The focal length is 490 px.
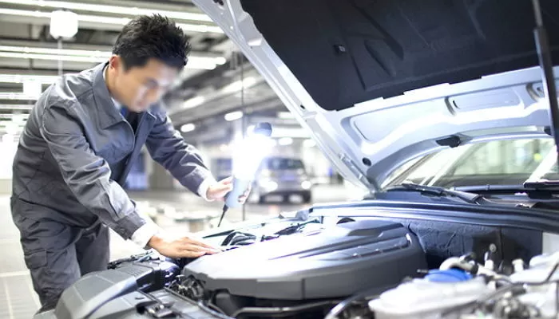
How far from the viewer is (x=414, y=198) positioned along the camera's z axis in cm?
200

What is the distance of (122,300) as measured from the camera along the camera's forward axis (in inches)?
50.3

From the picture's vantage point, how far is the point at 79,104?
1699 mm

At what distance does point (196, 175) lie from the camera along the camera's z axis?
2.18 meters

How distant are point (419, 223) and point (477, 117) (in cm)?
47

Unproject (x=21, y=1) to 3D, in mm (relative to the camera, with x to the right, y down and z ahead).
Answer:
(-1824, -1119, 3471)

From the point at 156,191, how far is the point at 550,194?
14520 mm

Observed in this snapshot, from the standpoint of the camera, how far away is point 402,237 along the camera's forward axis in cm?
144

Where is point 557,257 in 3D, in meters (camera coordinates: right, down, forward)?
(0.62, 0.22, 1.10)

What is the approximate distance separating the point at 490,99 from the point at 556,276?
0.75 metres

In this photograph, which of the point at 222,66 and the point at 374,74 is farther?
the point at 222,66

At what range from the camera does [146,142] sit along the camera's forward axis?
2.20 m

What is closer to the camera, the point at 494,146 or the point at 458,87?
the point at 458,87

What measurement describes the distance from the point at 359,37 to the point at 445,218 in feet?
2.09

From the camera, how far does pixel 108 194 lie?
152cm

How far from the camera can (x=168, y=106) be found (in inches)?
201

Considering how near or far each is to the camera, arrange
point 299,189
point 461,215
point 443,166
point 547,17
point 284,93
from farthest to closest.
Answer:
1. point 299,189
2. point 443,166
3. point 284,93
4. point 461,215
5. point 547,17

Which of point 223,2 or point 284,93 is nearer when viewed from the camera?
point 223,2

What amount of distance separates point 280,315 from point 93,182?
0.78 meters

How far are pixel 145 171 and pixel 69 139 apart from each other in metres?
12.2

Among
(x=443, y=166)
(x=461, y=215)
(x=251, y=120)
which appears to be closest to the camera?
(x=461, y=215)

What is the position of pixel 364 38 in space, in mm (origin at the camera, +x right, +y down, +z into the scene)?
(277, -394, 1600)

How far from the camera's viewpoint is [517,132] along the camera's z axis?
1.76 meters
